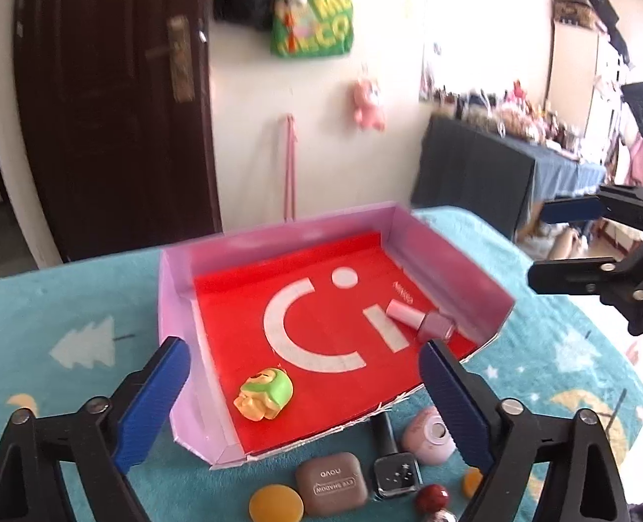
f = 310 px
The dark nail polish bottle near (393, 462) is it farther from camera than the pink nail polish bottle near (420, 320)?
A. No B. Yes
A
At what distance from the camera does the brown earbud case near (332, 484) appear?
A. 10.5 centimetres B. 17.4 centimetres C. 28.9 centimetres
B
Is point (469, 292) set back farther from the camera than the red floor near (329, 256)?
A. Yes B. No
B
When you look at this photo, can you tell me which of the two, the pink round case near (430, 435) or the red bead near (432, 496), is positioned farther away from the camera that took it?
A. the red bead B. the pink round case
B
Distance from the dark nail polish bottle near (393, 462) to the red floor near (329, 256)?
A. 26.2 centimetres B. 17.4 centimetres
A
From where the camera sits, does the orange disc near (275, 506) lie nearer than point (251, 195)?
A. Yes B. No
A
